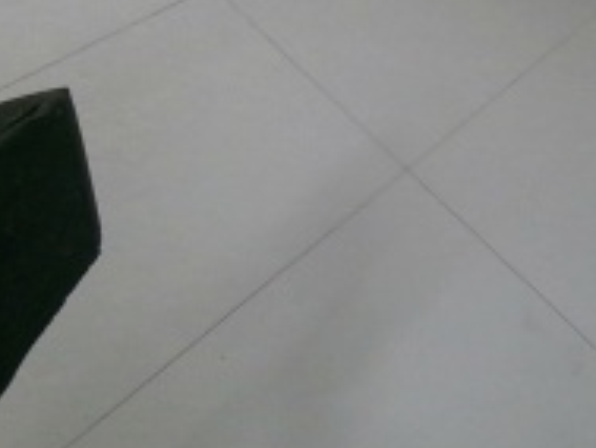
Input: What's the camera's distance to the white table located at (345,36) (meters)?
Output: about 0.229 m
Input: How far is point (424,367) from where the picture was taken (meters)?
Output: about 0.179 m
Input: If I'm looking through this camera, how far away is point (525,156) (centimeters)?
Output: about 21.6 cm
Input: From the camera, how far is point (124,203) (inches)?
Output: about 7.5 in
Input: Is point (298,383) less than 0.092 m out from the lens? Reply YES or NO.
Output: NO
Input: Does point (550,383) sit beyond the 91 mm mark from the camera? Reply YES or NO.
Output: YES
